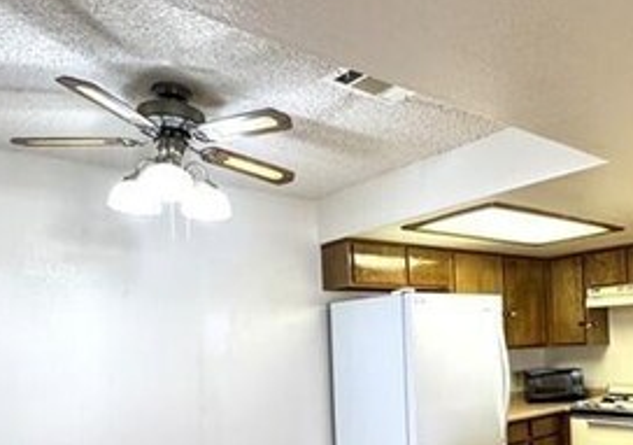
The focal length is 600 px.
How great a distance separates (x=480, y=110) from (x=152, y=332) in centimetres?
221

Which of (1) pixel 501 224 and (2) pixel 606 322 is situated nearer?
(1) pixel 501 224

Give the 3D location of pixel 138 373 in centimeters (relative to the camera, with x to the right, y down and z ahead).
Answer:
(-88, 80, 321)

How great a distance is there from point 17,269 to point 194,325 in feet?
2.83

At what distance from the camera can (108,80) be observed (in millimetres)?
2246

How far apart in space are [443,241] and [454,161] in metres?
1.17

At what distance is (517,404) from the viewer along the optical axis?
14.6 ft

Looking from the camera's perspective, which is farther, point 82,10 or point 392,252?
point 392,252

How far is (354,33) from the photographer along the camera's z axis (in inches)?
53.7

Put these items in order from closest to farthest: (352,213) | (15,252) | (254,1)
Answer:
(254,1) → (15,252) → (352,213)

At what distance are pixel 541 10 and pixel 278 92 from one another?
1209mm

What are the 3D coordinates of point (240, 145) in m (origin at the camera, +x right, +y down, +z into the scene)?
(-0.32, -0.33, 2.95)

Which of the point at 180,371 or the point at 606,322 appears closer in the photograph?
the point at 180,371

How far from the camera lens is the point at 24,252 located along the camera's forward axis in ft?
10.0

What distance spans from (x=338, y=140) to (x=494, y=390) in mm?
1908

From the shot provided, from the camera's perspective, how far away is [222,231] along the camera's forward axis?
141 inches

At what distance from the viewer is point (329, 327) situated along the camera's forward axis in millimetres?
3916

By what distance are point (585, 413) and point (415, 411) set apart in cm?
167

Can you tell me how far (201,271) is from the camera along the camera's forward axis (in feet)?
11.5

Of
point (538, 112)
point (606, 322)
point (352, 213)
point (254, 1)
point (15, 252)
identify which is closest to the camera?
point (254, 1)

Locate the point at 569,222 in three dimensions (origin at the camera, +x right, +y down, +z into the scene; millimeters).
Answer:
(1480, 3, 3312)

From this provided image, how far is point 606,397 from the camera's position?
4294mm

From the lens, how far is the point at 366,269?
3733 millimetres
